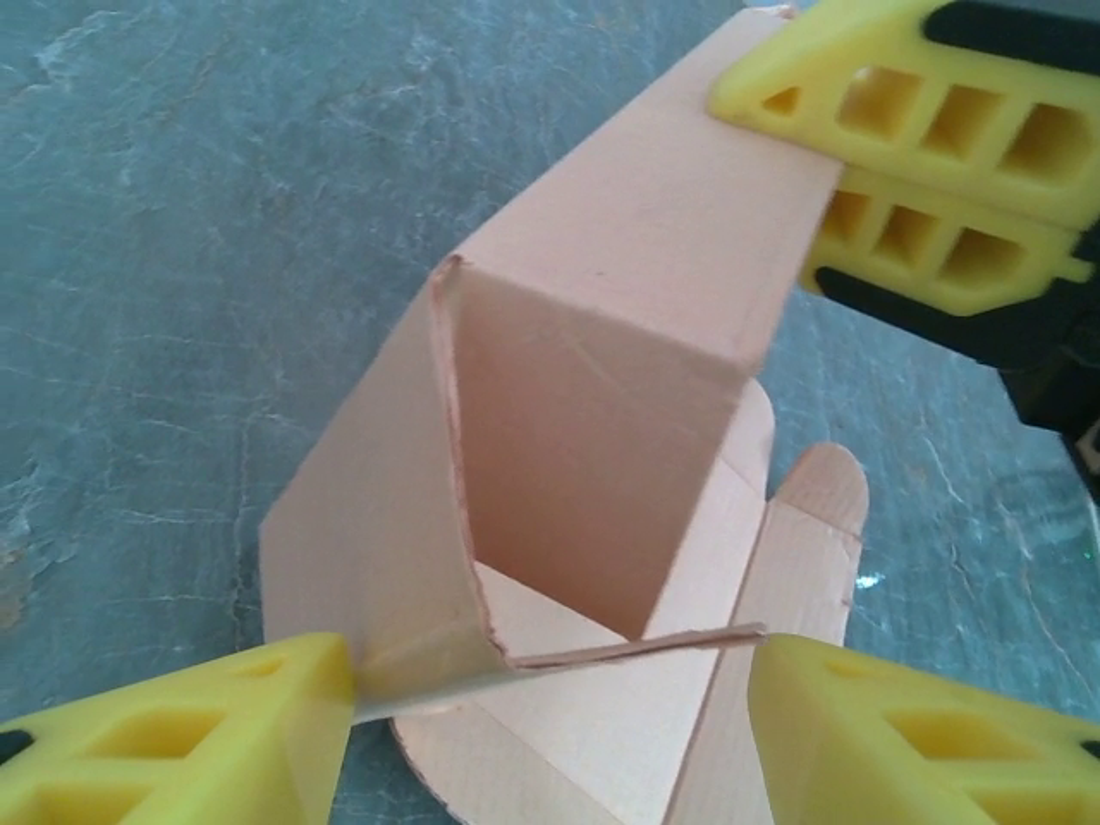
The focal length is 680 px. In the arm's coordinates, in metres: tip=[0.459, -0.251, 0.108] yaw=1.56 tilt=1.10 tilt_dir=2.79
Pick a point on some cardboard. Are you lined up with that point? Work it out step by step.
Cardboard: at (528, 437)
Where the gripper would land if it went straight down: (349, 731)
Gap right in the image ≈ -0.015 m, after correcting for the viewing angle (in raw pixels, the point is right of the landing spot)
Gap up in the image ≈ 0.023 m
Image right, in the arm's axes = (cos(yaw), sin(yaw)) = (cos(1.56), sin(1.56)) = (0.011, 1.000)
Image up, in the arm's axes = (-sin(yaw), cos(yaw)) = (-1.000, 0.011)
Move = gap right × image right + gap up × image up = -0.015 × (0.011, 1.000) + 0.023 × (-1.000, 0.011) = (-0.023, -0.015) m
Target = tip + move = (0.459, -0.251) + (-0.023, -0.015) = (0.436, -0.266) m
Length of the move = √((-0.023)² + (-0.015)²) = 0.027 m
Lined up (within 0.02 m)? 0.027 ≥ 0.02, so no
